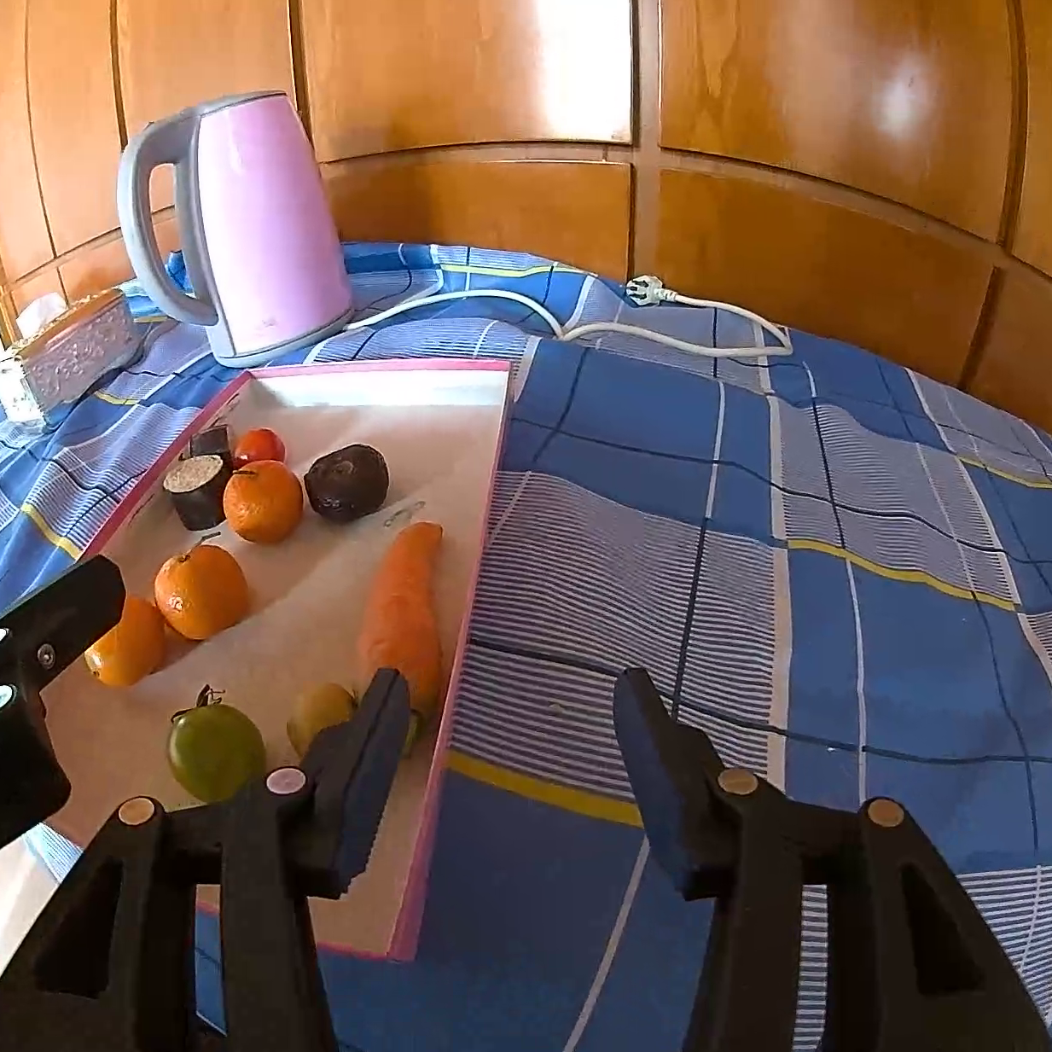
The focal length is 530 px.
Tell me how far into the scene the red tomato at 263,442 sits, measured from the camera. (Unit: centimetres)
Roughly 25.9 cm

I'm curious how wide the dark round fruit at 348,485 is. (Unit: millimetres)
Roughly 40 mm

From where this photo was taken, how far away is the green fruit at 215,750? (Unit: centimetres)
Roughly 13.1 cm

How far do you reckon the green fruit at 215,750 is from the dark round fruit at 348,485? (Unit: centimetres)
Roughly 13.6 cm

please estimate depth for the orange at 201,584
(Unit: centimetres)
Roughly 17.8 cm

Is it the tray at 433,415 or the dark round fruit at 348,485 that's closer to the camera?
The dark round fruit

